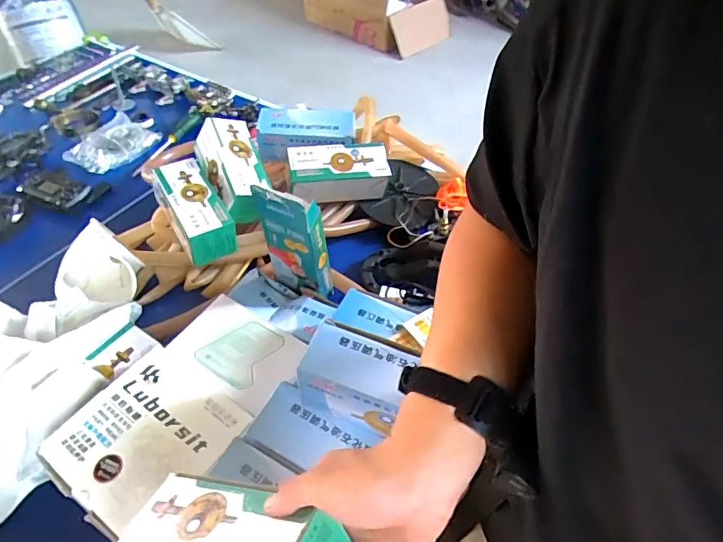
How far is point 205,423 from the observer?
54.9 centimetres

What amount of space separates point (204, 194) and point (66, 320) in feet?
0.902

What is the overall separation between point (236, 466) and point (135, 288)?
42.0 cm

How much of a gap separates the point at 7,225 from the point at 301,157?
0.576 m

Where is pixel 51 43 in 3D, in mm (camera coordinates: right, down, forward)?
(-1316, -963, 1954)

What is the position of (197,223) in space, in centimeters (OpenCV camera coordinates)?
(-25.2, -7.3, 71.9)

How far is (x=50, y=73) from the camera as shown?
1.276 m

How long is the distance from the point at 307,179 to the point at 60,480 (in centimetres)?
55.8

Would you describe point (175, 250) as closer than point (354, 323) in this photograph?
No

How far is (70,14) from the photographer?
1884 mm

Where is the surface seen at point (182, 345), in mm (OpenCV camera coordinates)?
(-241, 101, 628)

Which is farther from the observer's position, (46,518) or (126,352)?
(126,352)

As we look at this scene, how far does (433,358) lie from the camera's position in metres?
0.359

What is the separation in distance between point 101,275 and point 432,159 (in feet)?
2.269

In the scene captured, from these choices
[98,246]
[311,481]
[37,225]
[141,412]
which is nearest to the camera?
[311,481]

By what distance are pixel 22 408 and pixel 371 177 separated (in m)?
0.629

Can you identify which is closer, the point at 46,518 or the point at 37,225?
the point at 46,518

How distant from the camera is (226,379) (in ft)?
1.988

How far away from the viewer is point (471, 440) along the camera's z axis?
32.5cm

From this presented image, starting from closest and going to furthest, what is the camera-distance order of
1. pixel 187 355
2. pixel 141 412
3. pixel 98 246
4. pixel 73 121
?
pixel 141 412 < pixel 187 355 < pixel 98 246 < pixel 73 121

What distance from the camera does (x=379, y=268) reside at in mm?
829

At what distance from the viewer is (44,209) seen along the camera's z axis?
0.889m

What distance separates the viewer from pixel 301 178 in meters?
0.827
